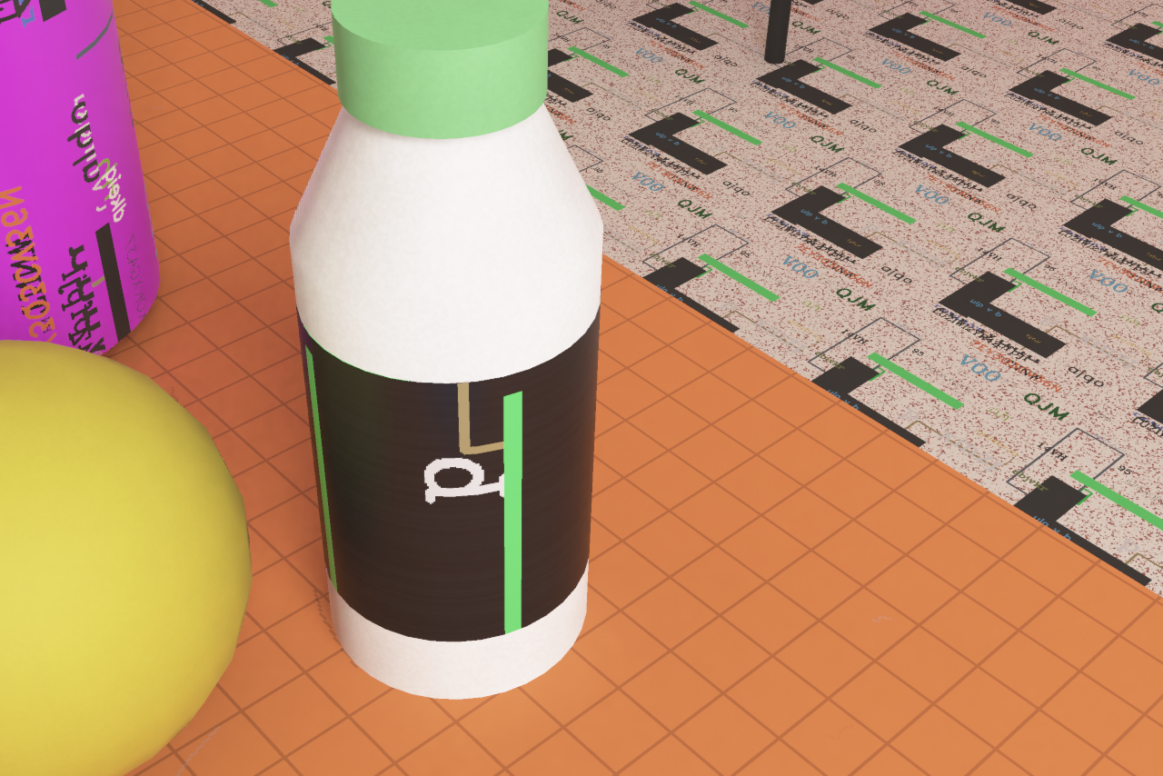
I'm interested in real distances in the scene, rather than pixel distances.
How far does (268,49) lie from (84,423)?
267 mm

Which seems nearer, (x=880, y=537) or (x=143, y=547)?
(x=143, y=547)

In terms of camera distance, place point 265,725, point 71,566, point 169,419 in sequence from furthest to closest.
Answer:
point 265,725 > point 169,419 > point 71,566

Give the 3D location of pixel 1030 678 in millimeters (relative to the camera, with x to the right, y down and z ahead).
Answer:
(81, 52, 268)

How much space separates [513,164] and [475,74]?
16mm

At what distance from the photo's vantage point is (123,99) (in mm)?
314

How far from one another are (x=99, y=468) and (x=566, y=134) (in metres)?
1.682

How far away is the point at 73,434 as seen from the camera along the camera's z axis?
212 millimetres

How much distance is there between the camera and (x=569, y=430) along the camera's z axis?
0.769ft

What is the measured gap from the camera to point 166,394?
0.236 metres

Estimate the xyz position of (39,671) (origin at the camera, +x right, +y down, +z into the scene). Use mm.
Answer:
(-74, 39, 203)

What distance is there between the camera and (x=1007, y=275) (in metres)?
1.637

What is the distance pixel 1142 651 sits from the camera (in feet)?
0.897

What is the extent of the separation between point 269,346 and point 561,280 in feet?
0.464

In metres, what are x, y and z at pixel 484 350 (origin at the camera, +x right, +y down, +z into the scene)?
(-0.014, -0.005, 0.213)

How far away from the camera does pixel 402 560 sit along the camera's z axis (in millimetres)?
240

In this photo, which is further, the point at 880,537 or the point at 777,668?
the point at 880,537

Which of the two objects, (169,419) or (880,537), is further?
(880,537)

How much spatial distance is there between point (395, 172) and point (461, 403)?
3.6cm

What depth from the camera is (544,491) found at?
237mm

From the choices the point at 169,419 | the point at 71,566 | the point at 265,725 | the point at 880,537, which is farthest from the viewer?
the point at 880,537

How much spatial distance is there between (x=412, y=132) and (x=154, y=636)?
8.1cm

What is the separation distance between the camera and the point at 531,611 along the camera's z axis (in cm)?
25.3
